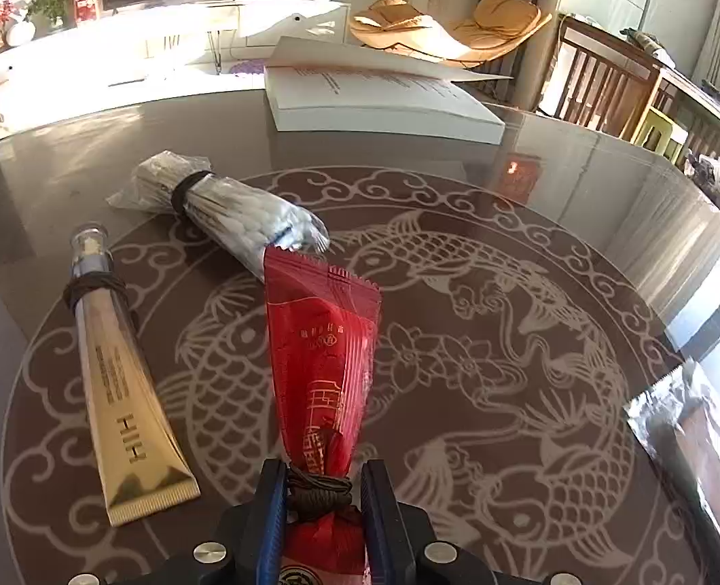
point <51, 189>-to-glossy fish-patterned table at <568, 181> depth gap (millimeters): 115
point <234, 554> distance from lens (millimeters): 68
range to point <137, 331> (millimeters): 171
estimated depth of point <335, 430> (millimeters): 106
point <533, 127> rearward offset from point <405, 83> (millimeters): 64
